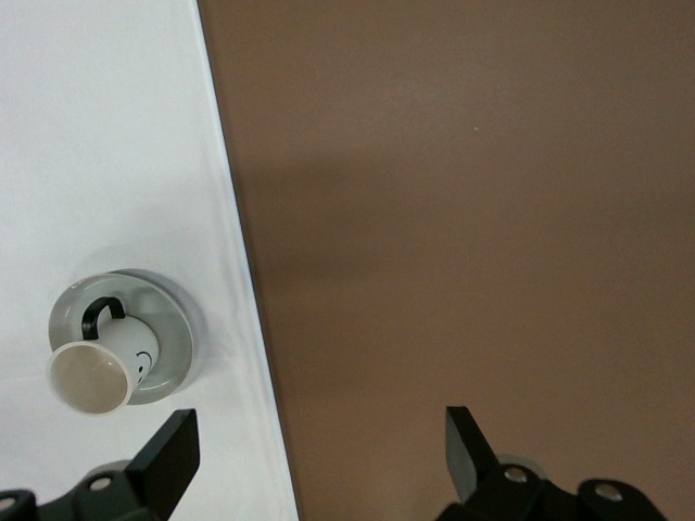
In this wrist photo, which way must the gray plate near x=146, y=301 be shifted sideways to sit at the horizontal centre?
right

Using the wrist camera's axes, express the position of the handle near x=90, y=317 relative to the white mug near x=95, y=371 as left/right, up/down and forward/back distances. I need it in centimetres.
left: 0.0 / up: 6.3 / back: 0.7

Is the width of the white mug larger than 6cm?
Yes

